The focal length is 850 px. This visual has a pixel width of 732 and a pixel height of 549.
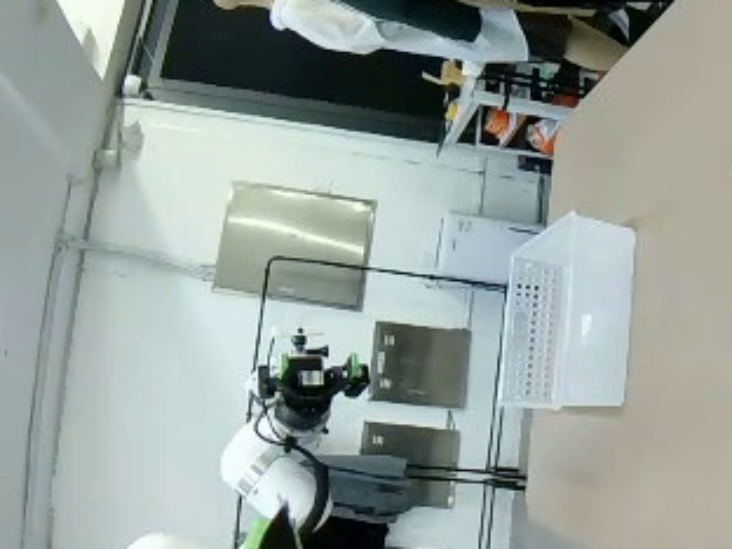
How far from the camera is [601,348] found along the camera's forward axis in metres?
0.840

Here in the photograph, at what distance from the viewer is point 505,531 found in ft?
13.336

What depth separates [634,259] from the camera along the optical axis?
2.829 feet

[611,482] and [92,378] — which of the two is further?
[92,378]

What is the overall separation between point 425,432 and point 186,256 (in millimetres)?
1460

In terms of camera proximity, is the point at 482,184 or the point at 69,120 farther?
the point at 482,184

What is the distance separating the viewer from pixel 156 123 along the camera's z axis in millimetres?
4315

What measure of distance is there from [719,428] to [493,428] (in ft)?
11.750

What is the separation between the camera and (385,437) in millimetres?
4117

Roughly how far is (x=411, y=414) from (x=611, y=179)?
325.8cm

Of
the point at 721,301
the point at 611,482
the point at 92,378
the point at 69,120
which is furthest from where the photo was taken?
the point at 92,378

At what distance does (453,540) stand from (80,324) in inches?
83.22

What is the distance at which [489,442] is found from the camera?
4.130 meters

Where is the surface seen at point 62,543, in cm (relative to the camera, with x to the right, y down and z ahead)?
(-154.2, 130.4, 394.4)

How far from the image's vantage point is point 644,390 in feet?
2.636

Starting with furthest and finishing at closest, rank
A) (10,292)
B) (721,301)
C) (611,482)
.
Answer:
(10,292), (611,482), (721,301)

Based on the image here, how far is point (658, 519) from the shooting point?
0.725 metres

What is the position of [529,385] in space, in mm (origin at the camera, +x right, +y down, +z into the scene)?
(197, 137, 1026)

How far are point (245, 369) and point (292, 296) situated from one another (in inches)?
16.64

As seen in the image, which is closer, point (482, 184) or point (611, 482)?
point (611, 482)

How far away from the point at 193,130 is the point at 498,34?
2.316 metres

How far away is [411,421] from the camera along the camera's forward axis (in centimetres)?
413.6

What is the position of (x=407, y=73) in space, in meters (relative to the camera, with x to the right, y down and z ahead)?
(0.195, -1.030, 4.331)
